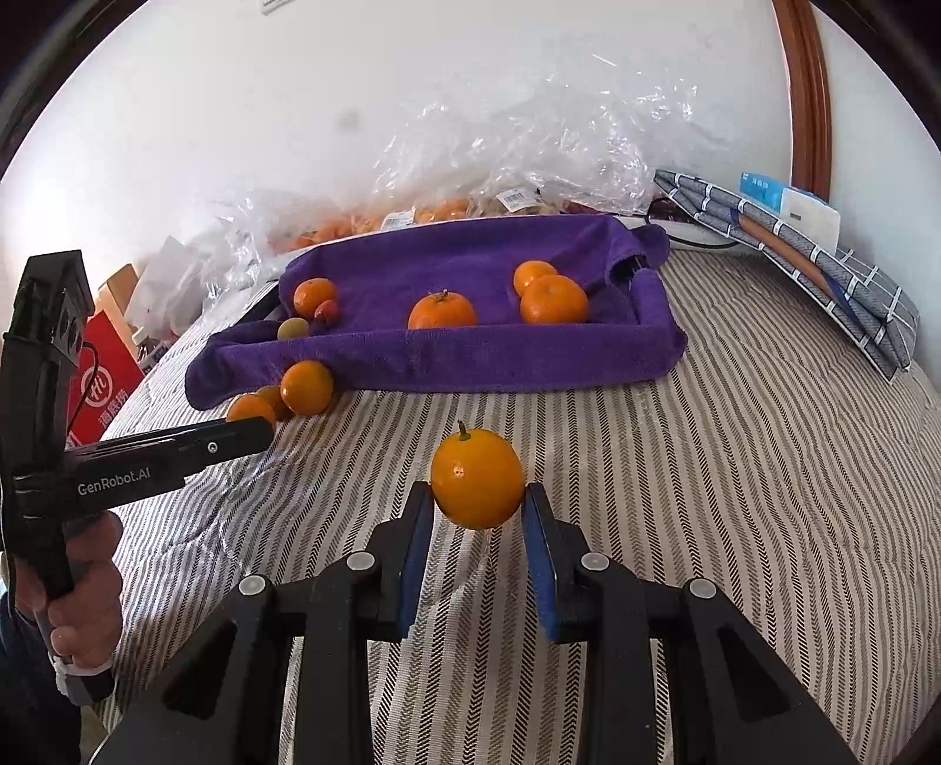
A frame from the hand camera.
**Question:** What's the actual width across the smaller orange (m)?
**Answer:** 0.031 meters

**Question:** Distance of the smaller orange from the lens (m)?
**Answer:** 0.106 meters

